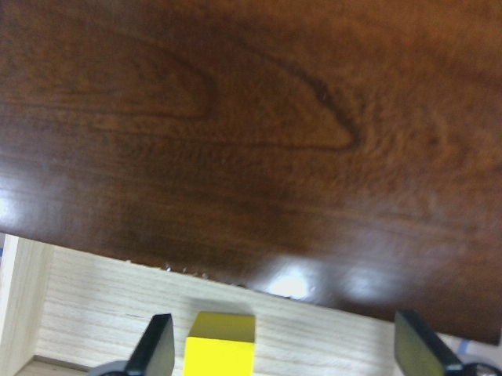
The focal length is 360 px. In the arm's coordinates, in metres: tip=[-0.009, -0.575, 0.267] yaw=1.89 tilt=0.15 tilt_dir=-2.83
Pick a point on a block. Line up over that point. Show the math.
Block: at (220, 341)
Going straight down, the gripper lands at: (274, 288)
Error right in the image: about -0.037 m
Error up in the image: about -0.046 m
Image right, in the arm's axes = (cos(yaw), sin(yaw)) = (cos(1.89), sin(1.89)) = (-0.314, 0.949)
Image up, in the arm's axes = (-sin(yaw), cos(yaw)) = (-0.949, -0.314)
Move = error right * image right + error up * image up = -0.037 * (-0.314, 0.949) + (-0.046) * (-0.949, -0.314) = (0.055, -0.021) m
Target = tip + move = (-0.009, -0.575) + (0.055, -0.021) = (0.046, -0.596) m
Length of the move = sqrt(0.055^2 + (-0.021)^2) = 0.059 m
Already lined up (within 0.02 m)? 0.059 >= 0.02, so no
